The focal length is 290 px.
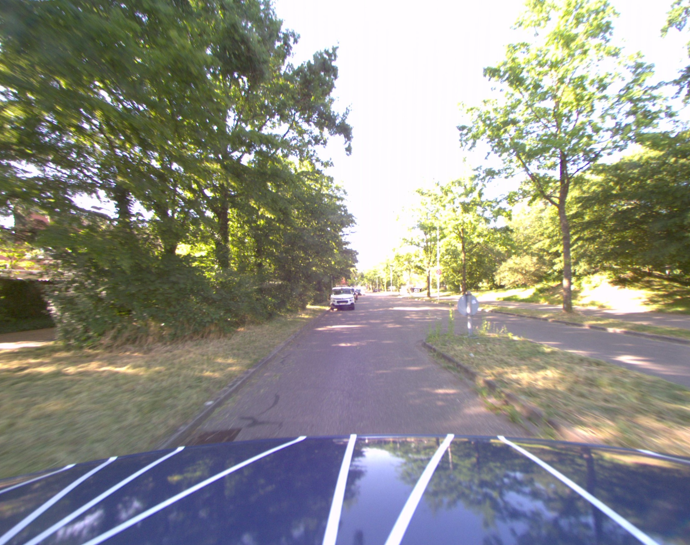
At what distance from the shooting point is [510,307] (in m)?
20.0

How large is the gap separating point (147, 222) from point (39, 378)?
3677mm

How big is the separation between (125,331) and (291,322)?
7.25 meters

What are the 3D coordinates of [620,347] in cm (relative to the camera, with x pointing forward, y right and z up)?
(748, 752, -204)

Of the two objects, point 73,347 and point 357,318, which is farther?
point 357,318

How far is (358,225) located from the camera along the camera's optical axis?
23.2 metres

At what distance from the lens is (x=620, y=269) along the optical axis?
60.5 ft

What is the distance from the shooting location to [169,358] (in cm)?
654

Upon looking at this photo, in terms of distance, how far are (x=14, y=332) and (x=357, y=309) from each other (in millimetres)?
17743

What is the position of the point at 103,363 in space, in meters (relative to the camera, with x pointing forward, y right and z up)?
(6.03, -5.02, -1.92)

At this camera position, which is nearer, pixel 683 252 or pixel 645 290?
pixel 683 252

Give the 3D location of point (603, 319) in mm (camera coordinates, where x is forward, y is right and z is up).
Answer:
(11677, 10926, -1978)

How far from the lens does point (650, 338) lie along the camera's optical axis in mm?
8243

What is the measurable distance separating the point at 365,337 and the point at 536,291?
2284 centimetres

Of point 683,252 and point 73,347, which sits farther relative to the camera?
point 683,252

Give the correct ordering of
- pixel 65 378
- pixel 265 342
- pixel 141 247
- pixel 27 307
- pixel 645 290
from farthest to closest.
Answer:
pixel 645 290, pixel 27 307, pixel 265 342, pixel 141 247, pixel 65 378

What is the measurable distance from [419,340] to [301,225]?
8692 millimetres

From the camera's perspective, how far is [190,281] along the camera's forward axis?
7324 millimetres

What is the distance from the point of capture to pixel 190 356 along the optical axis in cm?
675

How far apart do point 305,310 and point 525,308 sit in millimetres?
14854

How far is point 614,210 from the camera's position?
14746mm

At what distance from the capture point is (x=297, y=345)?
880 cm

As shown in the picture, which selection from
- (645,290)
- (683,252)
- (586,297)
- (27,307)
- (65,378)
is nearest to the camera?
(65,378)
